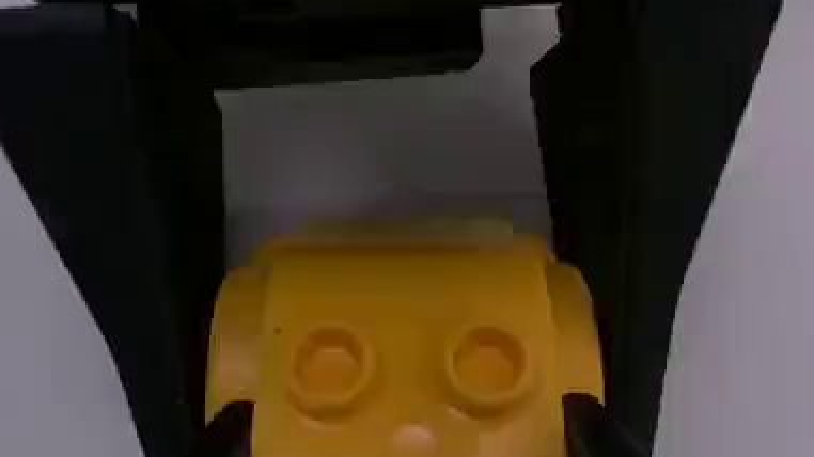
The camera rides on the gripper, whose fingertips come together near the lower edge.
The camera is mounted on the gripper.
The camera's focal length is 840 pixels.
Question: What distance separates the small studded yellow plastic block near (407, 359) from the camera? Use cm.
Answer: 8.9

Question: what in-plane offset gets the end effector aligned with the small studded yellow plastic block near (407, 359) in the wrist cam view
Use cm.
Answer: left 0.1, up 1.3

